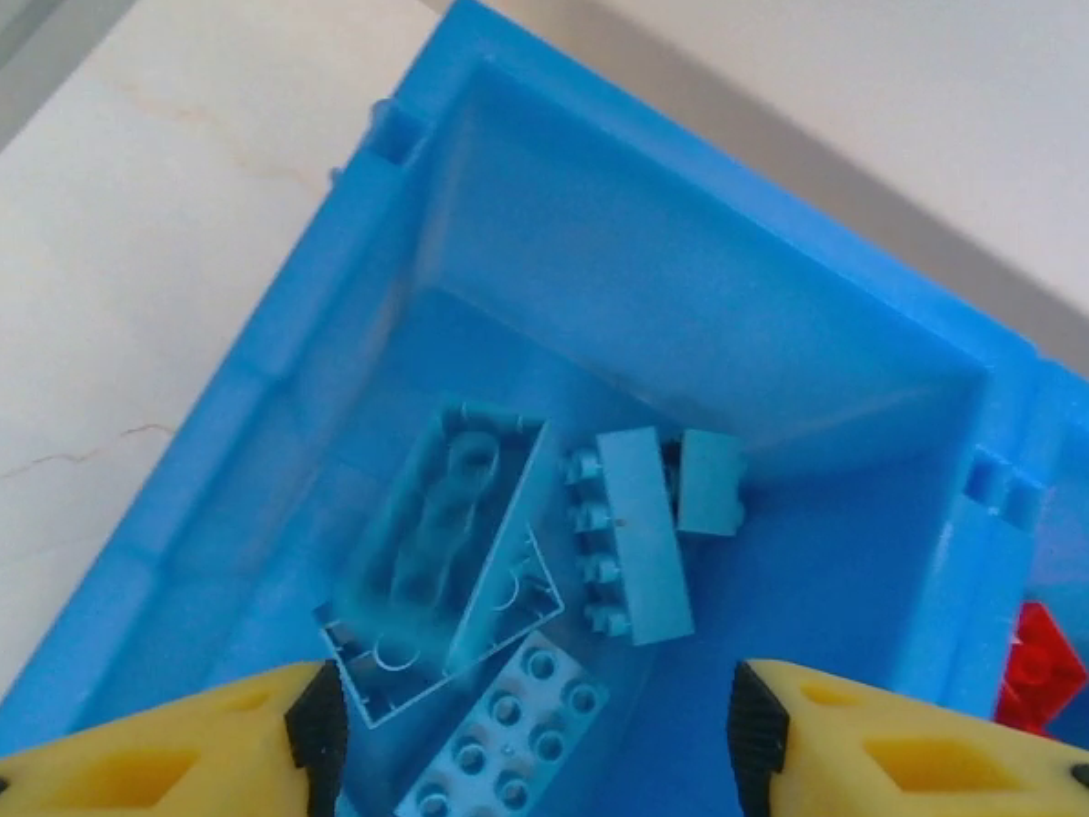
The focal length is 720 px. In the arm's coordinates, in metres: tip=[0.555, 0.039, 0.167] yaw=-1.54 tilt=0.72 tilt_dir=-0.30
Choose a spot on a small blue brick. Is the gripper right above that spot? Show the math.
Small blue brick: pixel (386, 679)
Spot straight below the gripper: (429, 647)
Offset right in the image ≈ -0.010 m
Offset up in the image ≈ -0.009 m
Image right, in the arm's axes = (cos(yaw), sin(yaw)) = (cos(-1.54), sin(-1.54)) = (0.031, -1.000)
Image up, in the arm's axes = (-sin(yaw), cos(yaw)) = (1.000, 0.031)
Move = offset right × image right + offset up × image up = -0.010 × (0.031, -1.000) + (-0.009) × (1.000, 0.031) = (-0.009, 0.010) m
Goal = tip + move = (0.555, 0.039) + (-0.009, 0.010) = (0.546, 0.049) m
Length of the move = √((-0.009)² + 0.010²) = 0.013 m
Lined up (within 0.02 m)? 0.013 < 0.02, so yes
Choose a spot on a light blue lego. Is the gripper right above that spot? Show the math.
Light blue lego: pixel (483, 783)
Spot straight below the gripper: (429, 647)
Offset right in the image ≈ 0.017 m
Offset up in the image ≈ -0.038 m
Image right, in the arm's axes = (cos(yaw), sin(yaw)) = (cos(-1.54), sin(-1.54)) = (0.031, -1.000)
Image up, in the arm's axes = (-sin(yaw), cos(yaw)) = (1.000, 0.031)
Move = offset right × image right + offset up × image up = 0.017 × (0.031, -1.000) + (-0.038) × (1.000, 0.031) = (-0.037, -0.018) m
Goal = tip + move = (0.555, 0.039) + (-0.037, -0.018) = (0.518, 0.021) m
Length of the move = √((-0.037)² + (-0.018)²) = 0.041 m
Lined up (within 0.02 m)? 0.041 ≥ 0.02, so no
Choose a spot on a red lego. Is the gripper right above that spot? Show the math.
Red lego: pixel (1044, 677)
Spot straight below the gripper: (429, 647)
Offset right in the image ≈ 0.213 m
Offset up in the image ≈ -0.017 m
Image right, in the arm's axes = (cos(yaw), sin(yaw)) = (cos(-1.54), sin(-1.54)) = (0.031, -1.000)
Image up, in the arm's axes = (-sin(yaw), cos(yaw)) = (1.000, 0.031)
Move = offset right × image right + offset up × image up = 0.213 × (0.031, -1.000) + (-0.017) × (1.000, 0.031) = (-0.010, -0.214) m
Goal = tip + move = (0.555, 0.039) + (-0.010, -0.214) = (0.545, -0.175) m
Length of the move = √((-0.010)² + (-0.214)²) = 0.214 m
Lined up (within 0.02 m)? 0.214 ≥ 0.02, so no
